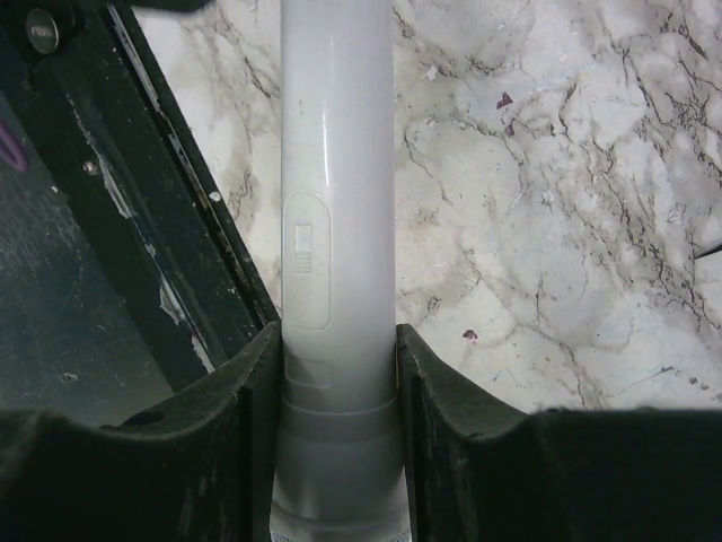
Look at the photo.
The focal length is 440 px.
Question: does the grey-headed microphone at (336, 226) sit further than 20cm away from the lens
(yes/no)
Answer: no

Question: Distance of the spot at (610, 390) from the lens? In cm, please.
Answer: Approximately 29.1cm.

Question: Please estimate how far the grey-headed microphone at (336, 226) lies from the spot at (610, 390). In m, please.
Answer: Estimated: 0.260m.

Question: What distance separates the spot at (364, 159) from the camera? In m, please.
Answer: Estimated at 0.117m.

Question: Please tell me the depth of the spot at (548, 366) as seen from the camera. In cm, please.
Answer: Looks like 29.9cm.

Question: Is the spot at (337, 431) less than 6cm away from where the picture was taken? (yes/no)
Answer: no

